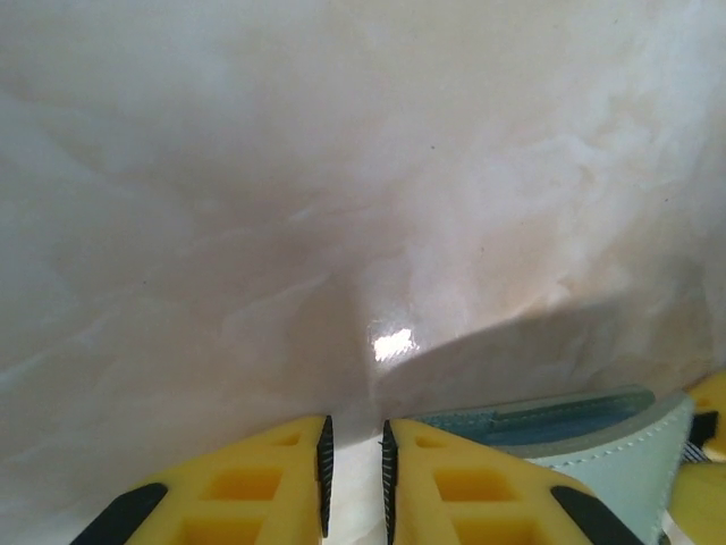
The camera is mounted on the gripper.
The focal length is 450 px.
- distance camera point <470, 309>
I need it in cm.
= 9.8
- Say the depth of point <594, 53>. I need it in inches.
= 3.6
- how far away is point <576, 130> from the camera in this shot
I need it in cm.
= 9.5
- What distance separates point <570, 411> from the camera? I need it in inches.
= 4.5
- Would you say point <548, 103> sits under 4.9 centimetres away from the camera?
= no
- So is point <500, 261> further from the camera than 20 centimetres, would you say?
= no
